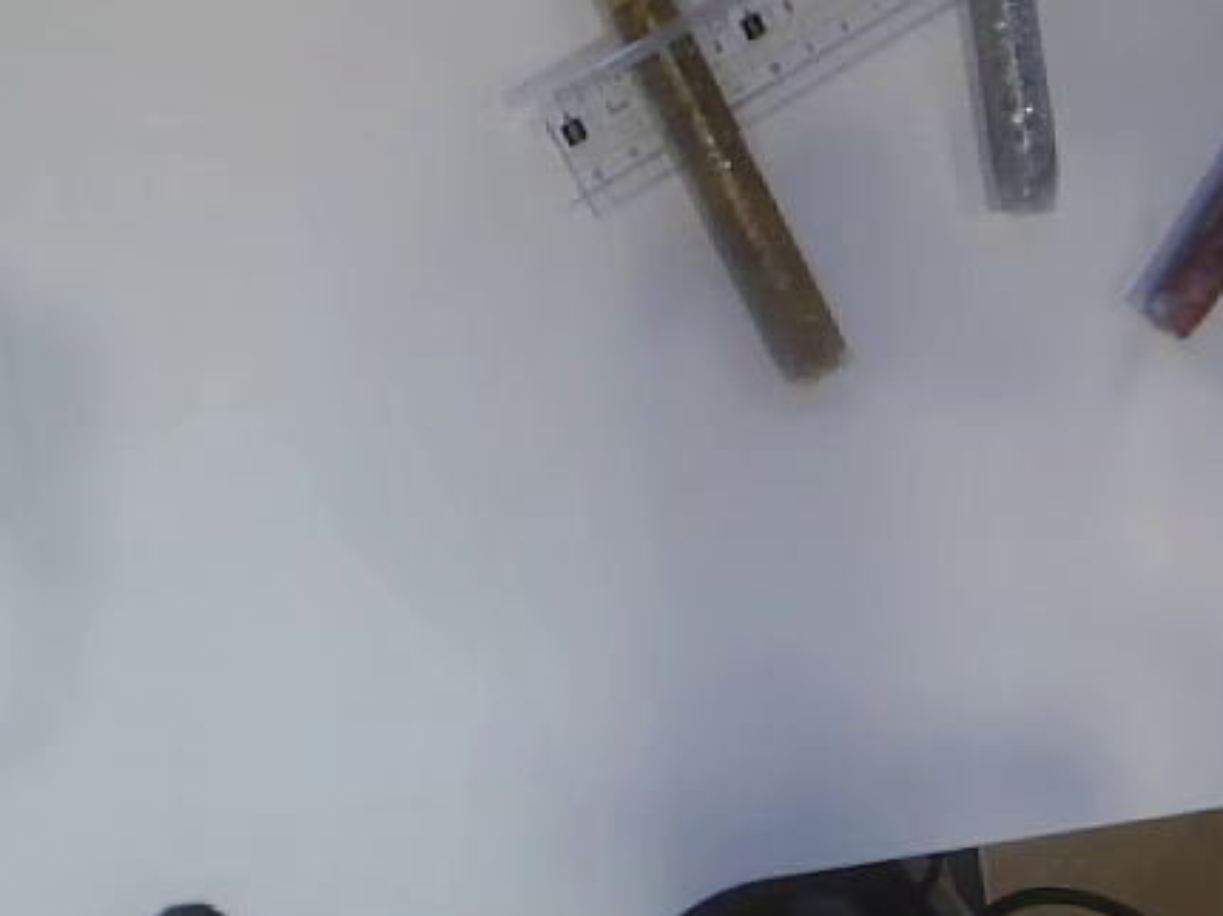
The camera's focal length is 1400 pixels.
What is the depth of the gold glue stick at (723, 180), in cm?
31.5
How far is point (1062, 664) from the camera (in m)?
0.370
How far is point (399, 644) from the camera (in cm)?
33.5
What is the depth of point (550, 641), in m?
0.342
